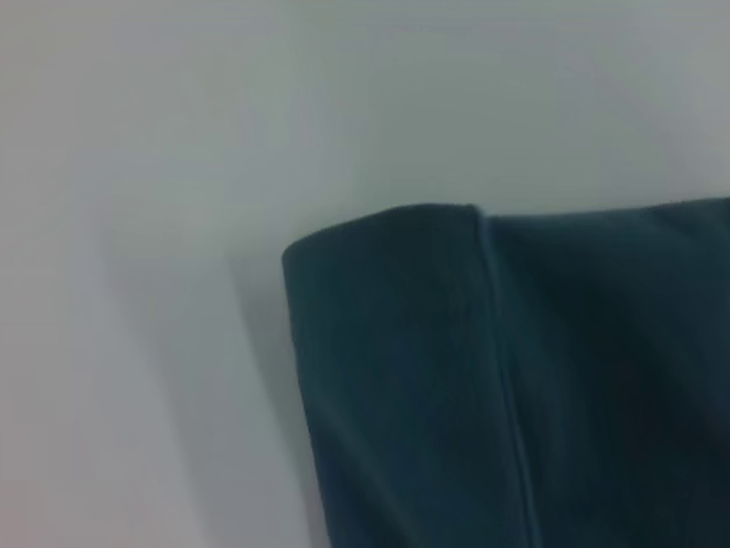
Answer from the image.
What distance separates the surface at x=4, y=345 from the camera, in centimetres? 22.6
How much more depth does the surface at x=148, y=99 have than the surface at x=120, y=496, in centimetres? 5.5
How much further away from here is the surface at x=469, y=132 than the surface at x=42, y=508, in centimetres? 8.3
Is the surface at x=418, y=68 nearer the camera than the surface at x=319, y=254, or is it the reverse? surface at x=319, y=254
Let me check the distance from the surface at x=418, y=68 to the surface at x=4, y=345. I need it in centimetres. 14.1
